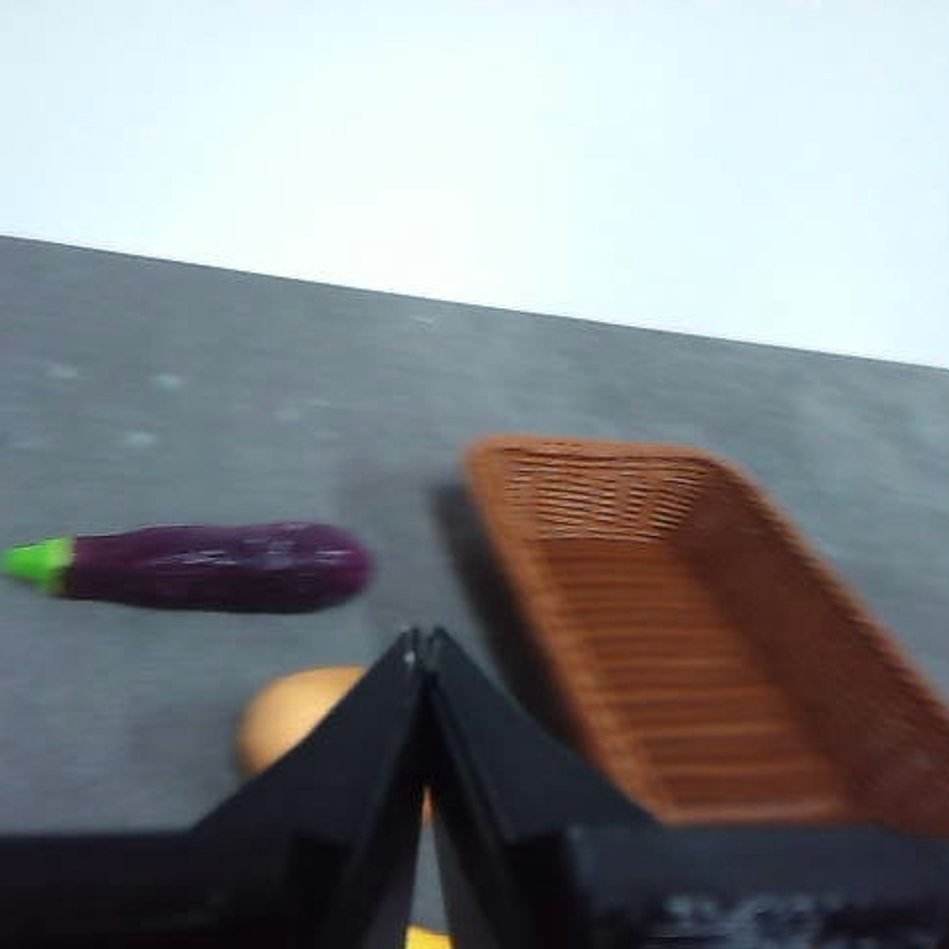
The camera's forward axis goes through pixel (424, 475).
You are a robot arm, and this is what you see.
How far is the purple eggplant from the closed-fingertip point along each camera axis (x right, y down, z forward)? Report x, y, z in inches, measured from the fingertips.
(-3.0, 0.7, 11.6)

